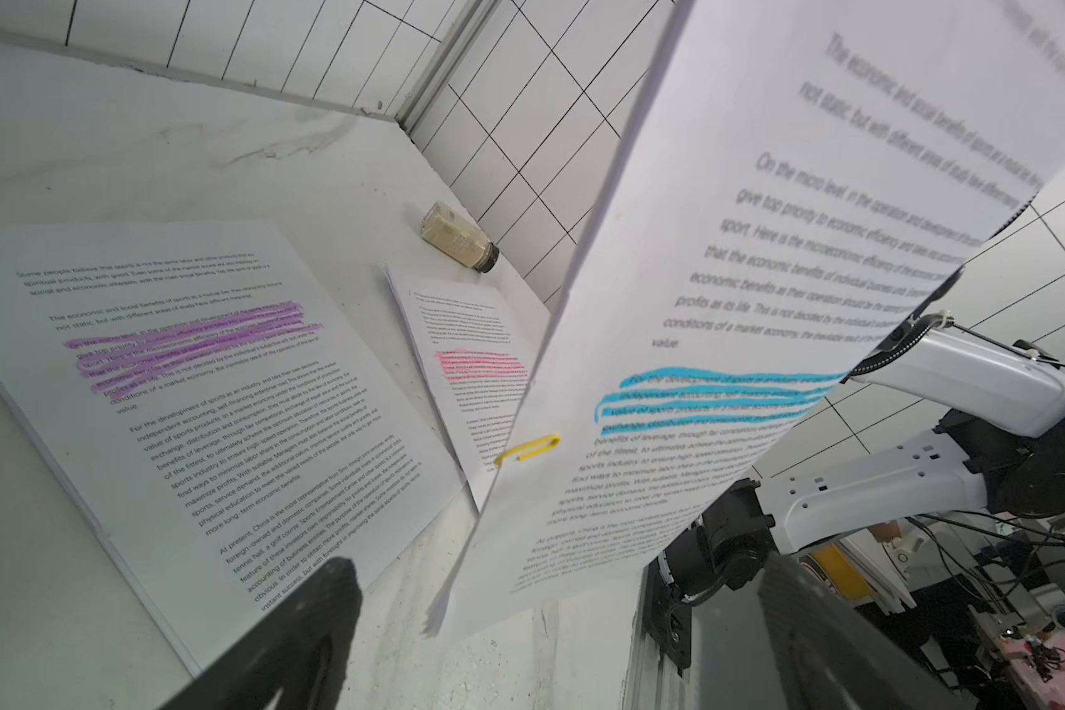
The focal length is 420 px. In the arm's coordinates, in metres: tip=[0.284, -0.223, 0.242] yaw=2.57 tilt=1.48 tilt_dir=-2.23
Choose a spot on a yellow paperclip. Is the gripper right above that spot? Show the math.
Yellow paperclip: pixel (529, 448)
Spot straight below the gripper: below the image
Error right in the image ≈ -0.002 m
Error up in the image ≈ 0.037 m
Image right, in the arm's axes = (cos(yaw), sin(yaw)) = (cos(2.57), sin(2.57)) = (-0.841, 0.541)
Image up, in the arm's axes = (-sin(yaw), cos(yaw)) = (-0.541, -0.841)
Move = error right × image right + error up × image up = -0.002 × (-0.841, 0.541) + 0.037 × (-0.541, -0.841) = (-0.018, -0.032) m
Target = tip + move = (0.284, -0.223) + (-0.018, -0.032) = (0.266, -0.255) m
Distance to move = √((-0.018)² + (-0.032)²) = 0.037 m
Lined up (within 0.02 m)? 0.037 ≥ 0.02, so no
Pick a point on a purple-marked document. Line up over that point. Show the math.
Purple-marked document: pixel (187, 381)
Spot straight below the gripper: below the image
Error right in the image ≈ -0.120 m
Error up in the image ≈ 0.162 m
Image right, in the arm's axes = (cos(yaw), sin(yaw)) = (cos(2.57), sin(2.57)) = (-0.841, 0.541)
Image up, in the arm's axes = (-sin(yaw), cos(yaw)) = (-0.541, -0.841)
Move = error right × image right + error up × image up = -0.120 × (-0.841, 0.541) + 0.162 × (-0.541, -0.841) = (0.013, -0.201) m
Target = tip + move = (0.284, -0.223) + (0.013, -0.201) = (0.297, -0.424) m
Distance to move = √(0.013² + (-0.201)²) = 0.201 m
Already lined up (within 0.02 m)? 0.201 ≥ 0.02, so no
